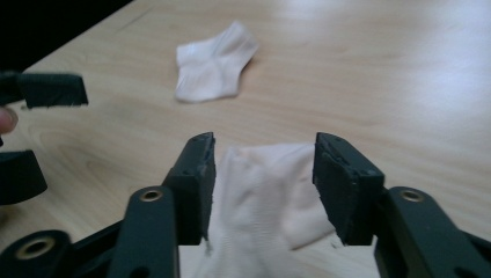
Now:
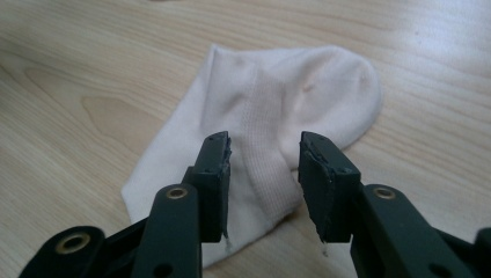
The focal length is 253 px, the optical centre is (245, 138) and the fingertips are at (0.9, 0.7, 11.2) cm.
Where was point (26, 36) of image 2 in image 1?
[89, 135]
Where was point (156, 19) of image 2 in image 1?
[185, 119]
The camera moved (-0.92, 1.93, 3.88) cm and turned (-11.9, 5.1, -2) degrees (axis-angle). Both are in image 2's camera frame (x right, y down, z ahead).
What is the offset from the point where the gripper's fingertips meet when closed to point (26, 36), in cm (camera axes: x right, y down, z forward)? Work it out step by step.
Same point in image 1: (89, 135)
Lens distortion: small
Corrected for the turn = (89, 135) rotated by (11.9, -5.1, 2) degrees = (52, 73)
Disparity in y = 73 − 36 = 37 px
Pixels from centre = 73 − 138 = -65 px
Depth = (focal length × move down − pixels from centre × move ahead) ÷ disparity = (253 × 1.93 − (-65) × 3.88) ÷ 37 = (488.29 − (-252.2)) ÷ 37 = 740.49 ÷ 37 = 20.0 cm
Right of the camera ≈ -17.5 cm
Down from the camera ≈ -8.2 cm
From the fingertips = (right, down, depth) − fingertips = (-17.5, -8.2, 20.0) − (0.9, 0.7, 11.2) = (-18.4, -8.9, 8.8) cm
Is that point where the fingertips would close? no
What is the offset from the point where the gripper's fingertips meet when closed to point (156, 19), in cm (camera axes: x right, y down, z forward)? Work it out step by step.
Same point in image 1: (185, 119)
Lens distortion: small
Corrected for the turn = (185, 119) rotated by (11.9, -5.1, 2) degrees = (159, 61)
Disparity in y = 61 − 19 = 42 px
Pixels from centre = 61 − 138 = -77 px
Depth = (focal length × move down − pixels from centre × move ahead) ÷ disparity = (253 × 1.93 − (-77) × 3.88) ÷ 42 = (488.29 − (-298.76)) ÷ 42 = 787.05 ÷ 42 = 18.7 cm
Right of the camera = (x − centre x) × depth ÷ focal length = (156 − 245) × 18.7 ÷ 253 = -6.6 cm
Down from the camera = (y − centre y) × depth ÷ focal length = (19 − 138) × 18.7 ÷ 253 = -8.8 cm
From the fingertips = (right, down, depth) − fingertips = (-6.6, -8.8, 18.7) − (0.9, 0.7, 11.2) = (-7.5, -9.5, 7.5) cm
Is that point where the fingertips would close? no
